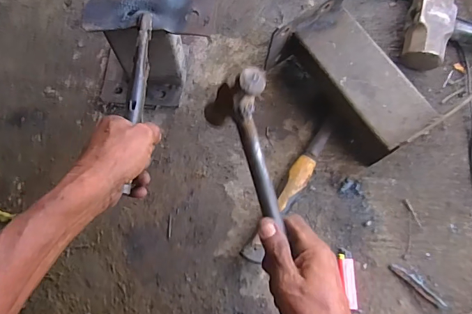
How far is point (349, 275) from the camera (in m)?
0.566
